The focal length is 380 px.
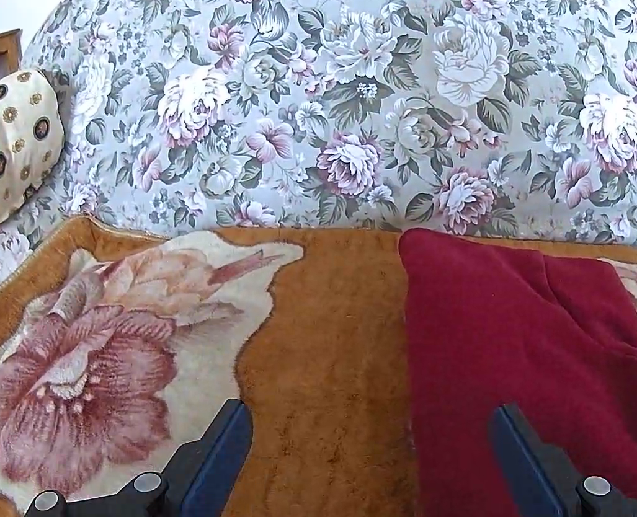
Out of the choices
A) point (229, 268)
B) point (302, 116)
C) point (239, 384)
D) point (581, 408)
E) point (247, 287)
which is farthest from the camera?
point (302, 116)

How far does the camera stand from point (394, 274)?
402 millimetres

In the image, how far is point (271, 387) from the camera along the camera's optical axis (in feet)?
0.93

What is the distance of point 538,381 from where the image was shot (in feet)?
0.59

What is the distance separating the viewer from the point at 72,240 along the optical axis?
0.52 m

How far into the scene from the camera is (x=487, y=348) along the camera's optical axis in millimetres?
206

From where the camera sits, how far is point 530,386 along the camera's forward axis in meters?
0.18

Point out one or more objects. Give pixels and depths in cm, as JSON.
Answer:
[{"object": "plush flowered blanket", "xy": [324, 379], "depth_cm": 28.4}, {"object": "floral backrest", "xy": [374, 82], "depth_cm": 46.0}]

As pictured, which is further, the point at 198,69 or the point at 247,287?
the point at 198,69

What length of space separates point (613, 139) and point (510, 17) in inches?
8.73

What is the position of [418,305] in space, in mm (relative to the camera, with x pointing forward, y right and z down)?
(256, 69, 32)

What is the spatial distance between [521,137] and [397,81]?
6.88 inches

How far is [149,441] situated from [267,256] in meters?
0.26

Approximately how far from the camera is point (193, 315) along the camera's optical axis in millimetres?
367

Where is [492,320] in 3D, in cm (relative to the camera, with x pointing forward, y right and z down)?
(22.4, 11.1, 3.8)

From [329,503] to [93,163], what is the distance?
0.60m

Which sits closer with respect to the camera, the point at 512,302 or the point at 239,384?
the point at 512,302

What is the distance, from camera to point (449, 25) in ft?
1.40
